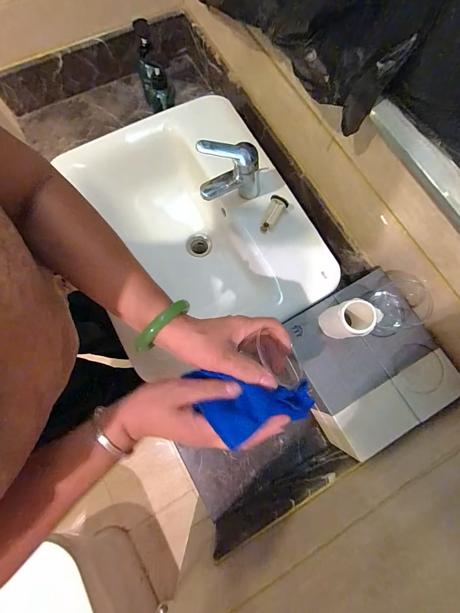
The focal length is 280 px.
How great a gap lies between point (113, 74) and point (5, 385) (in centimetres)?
87.9

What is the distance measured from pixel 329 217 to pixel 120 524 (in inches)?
50.36

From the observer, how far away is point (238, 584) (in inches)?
14.50

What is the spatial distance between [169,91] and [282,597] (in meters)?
0.909

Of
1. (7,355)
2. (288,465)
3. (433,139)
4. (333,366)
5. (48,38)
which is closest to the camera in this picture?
(7,355)

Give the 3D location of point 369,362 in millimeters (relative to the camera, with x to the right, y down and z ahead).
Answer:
(236, 94, 477)

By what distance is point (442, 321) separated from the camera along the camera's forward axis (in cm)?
46.4

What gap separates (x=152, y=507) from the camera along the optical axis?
3.596 feet

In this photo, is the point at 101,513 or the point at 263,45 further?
the point at 101,513

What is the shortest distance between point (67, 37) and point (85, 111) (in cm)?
14.6

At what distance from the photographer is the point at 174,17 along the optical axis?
729 mm

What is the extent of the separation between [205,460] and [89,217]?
0.488 meters

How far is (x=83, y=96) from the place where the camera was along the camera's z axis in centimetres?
74.9

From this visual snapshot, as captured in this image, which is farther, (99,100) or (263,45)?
(99,100)

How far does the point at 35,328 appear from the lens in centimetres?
23.1

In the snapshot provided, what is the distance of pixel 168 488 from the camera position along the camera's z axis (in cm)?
112.3

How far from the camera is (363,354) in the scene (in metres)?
0.480

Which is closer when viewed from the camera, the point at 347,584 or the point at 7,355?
the point at 7,355

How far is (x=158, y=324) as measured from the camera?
0.300 metres

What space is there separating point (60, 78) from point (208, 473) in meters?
1.000

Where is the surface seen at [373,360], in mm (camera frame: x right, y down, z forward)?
(242, 91, 476)

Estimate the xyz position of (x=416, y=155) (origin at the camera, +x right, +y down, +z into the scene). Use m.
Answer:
(0.226, -0.183, 0.343)

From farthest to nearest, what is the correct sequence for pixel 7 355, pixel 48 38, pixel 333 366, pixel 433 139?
pixel 48 38
pixel 333 366
pixel 433 139
pixel 7 355
